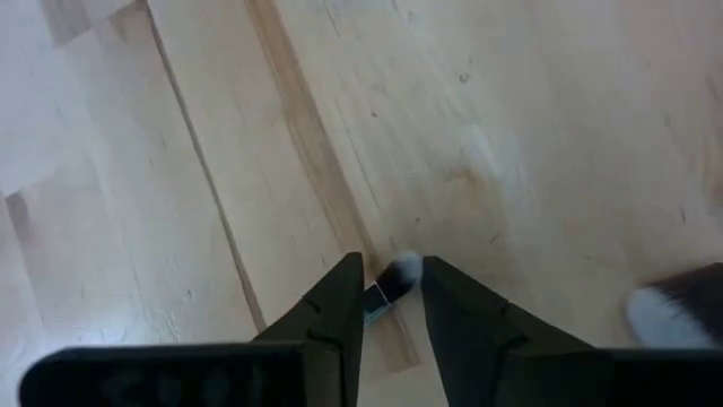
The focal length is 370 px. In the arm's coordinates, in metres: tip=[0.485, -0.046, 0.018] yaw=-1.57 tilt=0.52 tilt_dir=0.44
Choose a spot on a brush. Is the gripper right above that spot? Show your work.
Brush: at (400, 277)
Going straight down, the gripper lands at: (398, 270)
Error right in the image ≈ 0.000 m
Error up in the image ≈ -0.001 m
Image right, in the arm's axes = (cos(yaw), sin(yaw)) = (cos(-1.57), sin(-1.57)) = (0.001, -1.000)
Image up, in the arm's axes = (-sin(yaw), cos(yaw)) = (1.000, 0.001)
Move = error right · image right + error up · image up = 0.000 · (0.001, -1.000) + (-0.001) · (1.000, 0.001) = (-0.001, 0.000) m
Goal = tip + move = (0.485, -0.046) + (-0.001, 0.000) = (0.484, -0.046) m
Length of the move = √((-0.001)² + 0.000²) = 0.001 m
Lined up (within 0.02 m)? 0.001 < 0.02, so yes
